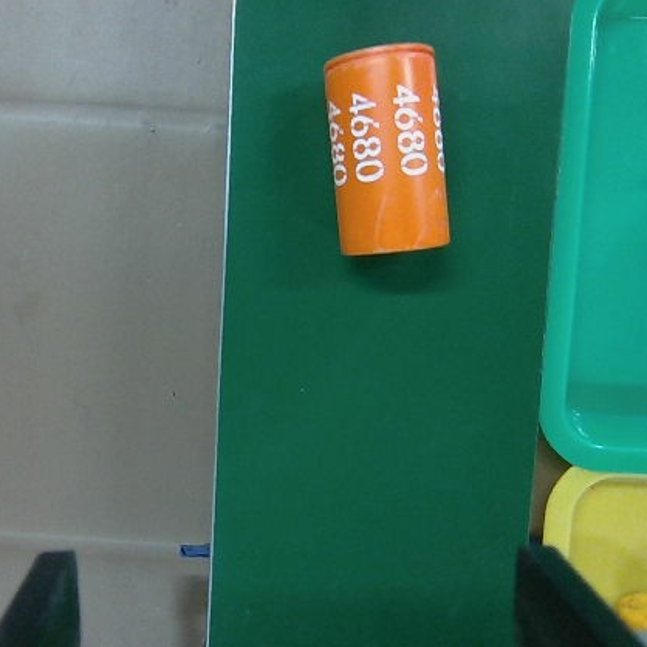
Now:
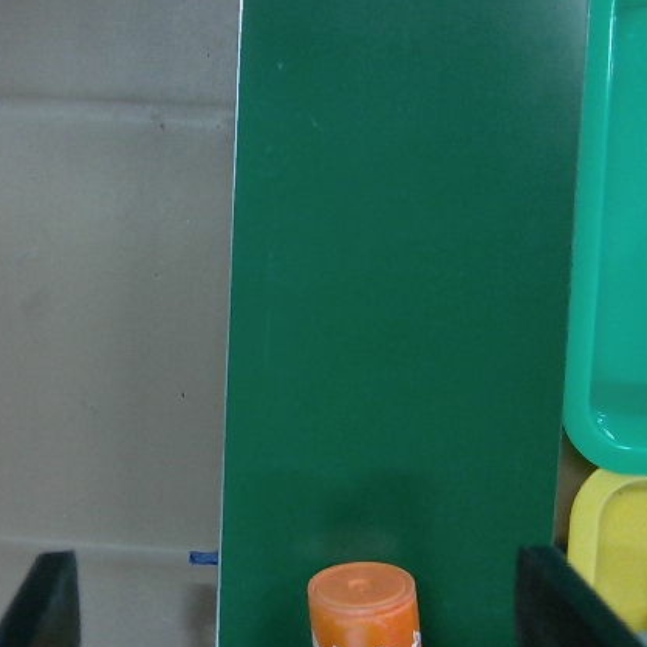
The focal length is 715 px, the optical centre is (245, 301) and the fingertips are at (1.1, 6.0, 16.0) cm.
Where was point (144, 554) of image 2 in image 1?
[136, 548]
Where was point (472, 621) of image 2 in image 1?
[453, 614]
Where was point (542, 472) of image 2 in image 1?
[520, 473]
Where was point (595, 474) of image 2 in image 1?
[569, 471]
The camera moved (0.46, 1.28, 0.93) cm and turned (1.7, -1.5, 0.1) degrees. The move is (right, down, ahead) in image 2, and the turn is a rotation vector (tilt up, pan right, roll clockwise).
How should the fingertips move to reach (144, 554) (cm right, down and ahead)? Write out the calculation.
In image 1: (136, 548)
Lens distortion: small
With the camera's turn undone = (136, 548) rotated by (-1.7, 1.5, -0.1) degrees = (154, 571)
Shift in y = 571 - 554 = 17 px
Pixels from centre = 571 - 301 = 270 px
Depth = (focal length * move down - pixels from centre * move ahead) / shift = (715 * 1.28 - 270 * 0.93) / 17 = (915.2 - 251.1) / 17 = 664.1 / 17 = 39.1 cm
Right of the camera = (x - centre x) * depth / focal length = (144 - 245) * 39.1 / 715 = -5.5 cm
Down from the camera = (y - centre y) * depth / focal length = (554 - 301) * 39.1 / 715 = 13.8 cm
Offset = (right, down, depth) - fingertips = (-5.5, 13.8, 39.1) - (1.1, 6.0, 16.0) = (-6.6, 7.8, 23.1) cm
Between the fingers? no
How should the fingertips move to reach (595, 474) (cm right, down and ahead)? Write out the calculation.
In image 1: (569, 471)
Lens distortion: small
With the camera's turn undone = (569, 471) rotated by (-1.7, 1.5, -0.1) degrees = (595, 495)
Shift in y = 495 - 474 = 21 px
Pixels from centre = 495 - 301 = 194 px
Depth = (focal length * move down - pixels from centre * move ahead) / shift = (715 * 1.28 - 194 * 0.93) / 21 = (915.2 - 180.42) / 21 = 734.78 / 21 = 35.0 cm
Right of the camera = (x - centre x) * depth / focal length = (595 - 245) * 35.0 / 715 = 17.1 cm
Down from the camera = (y - centre y) * depth / focal length = (474 - 301) * 35.0 / 715 = 8.5 cm
Offset = (right, down, depth) - fingertips = (17.1, 8.5, 35.0) - (1.1, 6.0, 16.0) = (16.0, 2.5, 19.0) cm
Between the fingers? no
